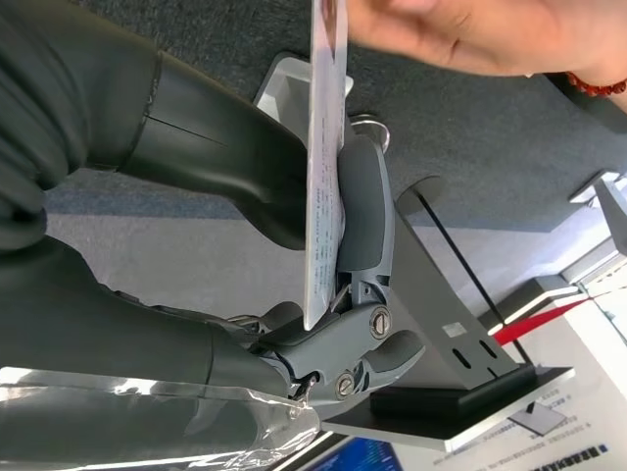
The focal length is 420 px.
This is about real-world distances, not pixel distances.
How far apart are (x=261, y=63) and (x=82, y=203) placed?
702mm

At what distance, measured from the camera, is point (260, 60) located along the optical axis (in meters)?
1.200

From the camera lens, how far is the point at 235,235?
179.5 centimetres

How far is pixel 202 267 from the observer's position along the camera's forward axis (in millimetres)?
1887

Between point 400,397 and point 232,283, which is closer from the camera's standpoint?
point 400,397

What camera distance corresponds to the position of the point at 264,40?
1154 mm

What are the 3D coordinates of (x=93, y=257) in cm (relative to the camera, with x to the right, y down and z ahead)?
(-79.2, 8.0, 156.0)

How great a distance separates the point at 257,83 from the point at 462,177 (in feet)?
4.489

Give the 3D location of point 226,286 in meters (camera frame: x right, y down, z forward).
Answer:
(-0.422, 0.248, 2.091)

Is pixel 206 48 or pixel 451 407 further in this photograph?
pixel 206 48

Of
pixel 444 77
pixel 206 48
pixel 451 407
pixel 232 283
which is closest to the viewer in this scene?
pixel 451 407

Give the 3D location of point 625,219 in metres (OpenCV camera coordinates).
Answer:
(2.221, -0.116, 2.860)

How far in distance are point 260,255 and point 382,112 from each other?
869 mm

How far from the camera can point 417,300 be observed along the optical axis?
93.4 cm

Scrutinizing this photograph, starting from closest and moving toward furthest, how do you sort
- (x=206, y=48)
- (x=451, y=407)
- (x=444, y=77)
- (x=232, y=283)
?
(x=451, y=407)
(x=206, y=48)
(x=444, y=77)
(x=232, y=283)

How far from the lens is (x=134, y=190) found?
138.9cm

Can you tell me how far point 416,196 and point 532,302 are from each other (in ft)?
11.304

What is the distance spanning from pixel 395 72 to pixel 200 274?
3.886ft

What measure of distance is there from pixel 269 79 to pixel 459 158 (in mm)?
1181

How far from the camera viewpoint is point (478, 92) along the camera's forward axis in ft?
5.584

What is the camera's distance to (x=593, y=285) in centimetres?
493.8

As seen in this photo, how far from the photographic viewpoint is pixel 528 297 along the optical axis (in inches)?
189.70
